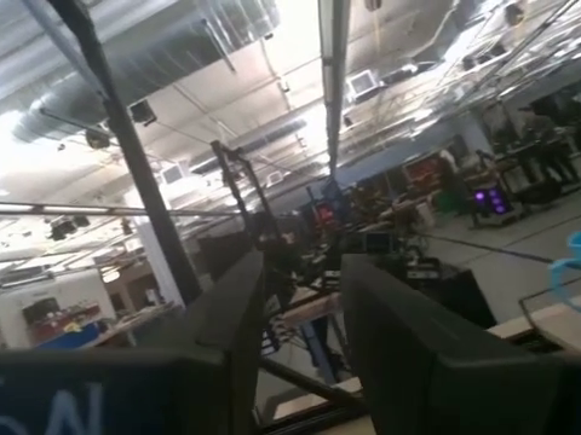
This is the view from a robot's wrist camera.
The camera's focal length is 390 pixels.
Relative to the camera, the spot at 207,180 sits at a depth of 188.9 in.
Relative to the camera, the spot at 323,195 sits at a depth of 199.6 in.
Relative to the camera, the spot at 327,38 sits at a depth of 116.2 in.
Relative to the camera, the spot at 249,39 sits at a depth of 104.7 in.
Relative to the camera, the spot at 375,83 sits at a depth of 195.4 in.
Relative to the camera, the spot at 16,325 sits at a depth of 166.9 in.
